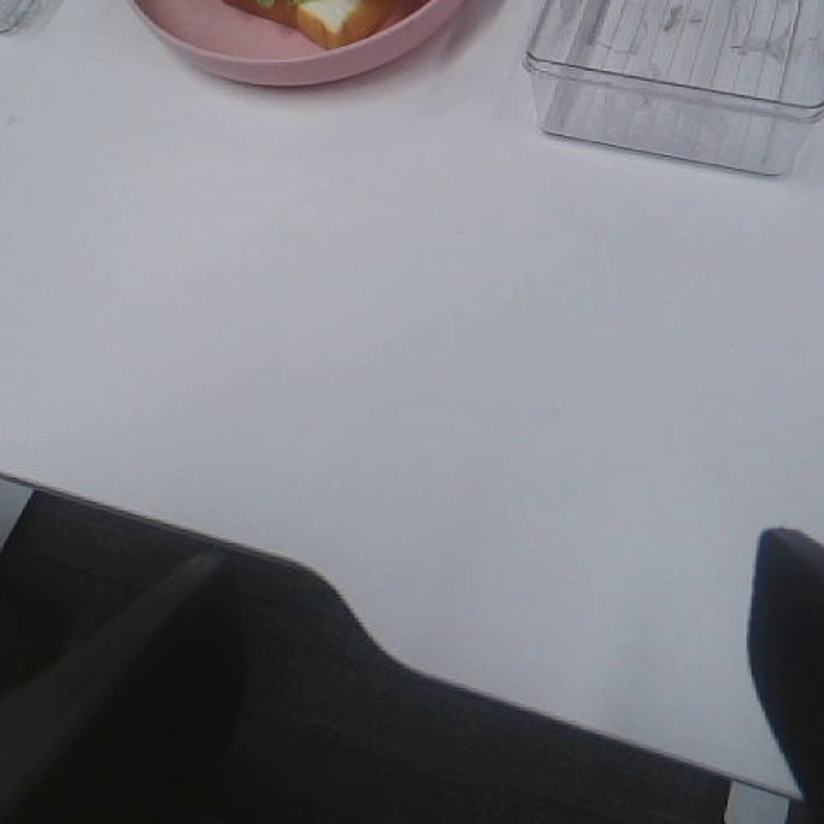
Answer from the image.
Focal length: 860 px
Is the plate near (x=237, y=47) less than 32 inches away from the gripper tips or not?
yep
